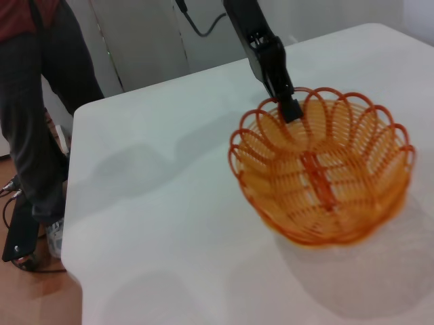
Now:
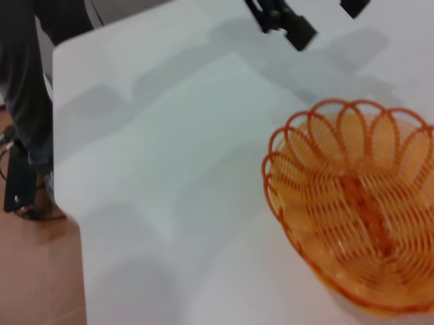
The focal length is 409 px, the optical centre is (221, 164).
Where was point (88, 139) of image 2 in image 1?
[99, 200]
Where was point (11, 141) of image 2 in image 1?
[19, 190]
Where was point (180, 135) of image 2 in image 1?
[188, 203]
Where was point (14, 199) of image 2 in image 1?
[14, 248]
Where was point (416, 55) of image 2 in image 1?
[417, 144]
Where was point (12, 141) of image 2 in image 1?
[20, 190]
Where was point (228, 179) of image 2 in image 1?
[232, 252]
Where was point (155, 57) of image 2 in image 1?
[170, 126]
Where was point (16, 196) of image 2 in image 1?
[17, 246]
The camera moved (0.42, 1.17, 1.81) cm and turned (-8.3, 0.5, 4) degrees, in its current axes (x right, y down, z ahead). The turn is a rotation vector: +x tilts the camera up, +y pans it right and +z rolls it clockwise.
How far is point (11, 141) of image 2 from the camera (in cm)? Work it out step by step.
Match in image 1: (19, 190)
Lens distortion: small
Without the rotation = (19, 190) rotated by (8.3, -0.5, -4) degrees = (15, 145)
Parallax in x = 15 − 11 = 4 px, too small to triangulate
Depth by eye ≈ 164.3 cm
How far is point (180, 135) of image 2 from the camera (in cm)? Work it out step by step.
Match in image 1: (188, 203)
Lens distortion: small
Without the rotation = (188, 203) rotated by (8.3, -0.5, -4) degrees = (185, 146)
Parallax in y = 146 − 135 = 11 px
Pixels from centre = 146 − 164 = -18 px
Depth = (focal length × move down − pixels from centre × move ahead) ÷ parallax = (409 × 1.17 − (-18) × 1.81) ÷ 11 = (478.53 − (-32.58)) ÷ 11 = 511.11 ÷ 11 = 46.5 cm
